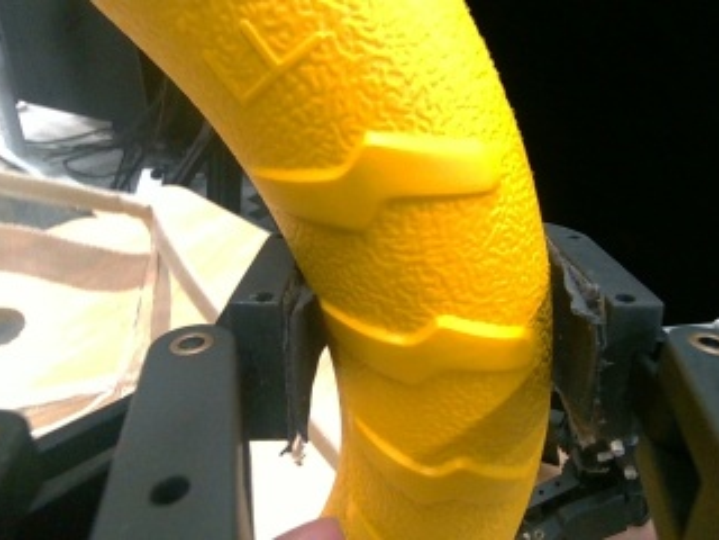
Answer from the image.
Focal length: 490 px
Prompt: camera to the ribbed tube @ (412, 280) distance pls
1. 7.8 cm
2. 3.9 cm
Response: 1

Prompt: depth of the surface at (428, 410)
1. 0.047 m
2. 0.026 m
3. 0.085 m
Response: 3

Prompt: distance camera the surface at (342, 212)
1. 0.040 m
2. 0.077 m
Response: 2

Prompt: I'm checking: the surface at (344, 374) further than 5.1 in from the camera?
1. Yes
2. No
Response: 2

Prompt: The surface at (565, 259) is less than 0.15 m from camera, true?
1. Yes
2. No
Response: 1

